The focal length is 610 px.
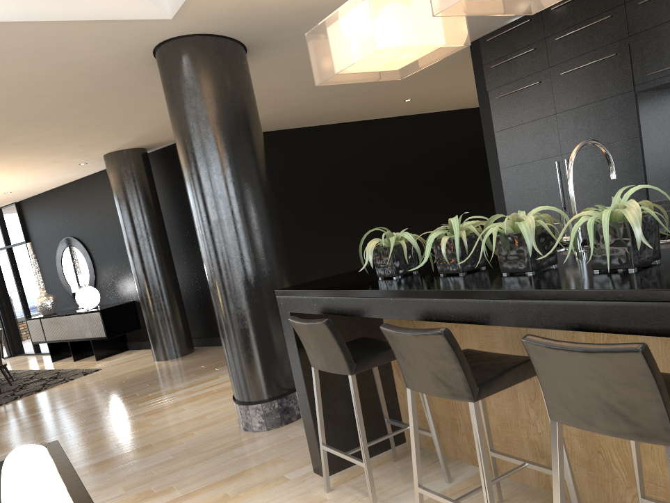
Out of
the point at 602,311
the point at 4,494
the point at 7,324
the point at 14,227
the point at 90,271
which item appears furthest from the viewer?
the point at 7,324

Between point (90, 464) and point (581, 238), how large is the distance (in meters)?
3.72

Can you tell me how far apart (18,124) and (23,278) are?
644 centimetres

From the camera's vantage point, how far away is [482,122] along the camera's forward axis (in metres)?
6.05

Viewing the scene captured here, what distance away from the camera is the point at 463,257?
2.46m

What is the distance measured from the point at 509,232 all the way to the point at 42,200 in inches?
384

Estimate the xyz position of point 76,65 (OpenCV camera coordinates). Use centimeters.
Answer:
(-176, -126, 429)

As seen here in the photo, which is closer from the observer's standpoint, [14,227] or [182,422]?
[182,422]

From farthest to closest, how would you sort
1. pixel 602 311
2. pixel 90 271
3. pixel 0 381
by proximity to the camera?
pixel 90 271 → pixel 0 381 → pixel 602 311

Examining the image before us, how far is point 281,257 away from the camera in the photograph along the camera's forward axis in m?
4.56

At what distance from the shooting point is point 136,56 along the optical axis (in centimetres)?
437

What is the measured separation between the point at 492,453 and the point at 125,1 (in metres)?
3.18

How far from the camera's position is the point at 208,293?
824 centimetres

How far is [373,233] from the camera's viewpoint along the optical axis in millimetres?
9540

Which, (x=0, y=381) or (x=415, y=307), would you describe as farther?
(x=0, y=381)

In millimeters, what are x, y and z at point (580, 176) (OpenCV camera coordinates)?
(2044, -618, 5213)

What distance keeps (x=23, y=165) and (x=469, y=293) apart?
7018 mm

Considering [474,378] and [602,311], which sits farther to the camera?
[474,378]

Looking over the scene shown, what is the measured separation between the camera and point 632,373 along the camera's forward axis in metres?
1.47

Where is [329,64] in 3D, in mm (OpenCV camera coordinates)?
(-29, -883, 3019)

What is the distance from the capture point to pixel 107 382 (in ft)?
23.9

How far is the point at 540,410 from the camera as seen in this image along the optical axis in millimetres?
2647

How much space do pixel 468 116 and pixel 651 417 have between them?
9667mm
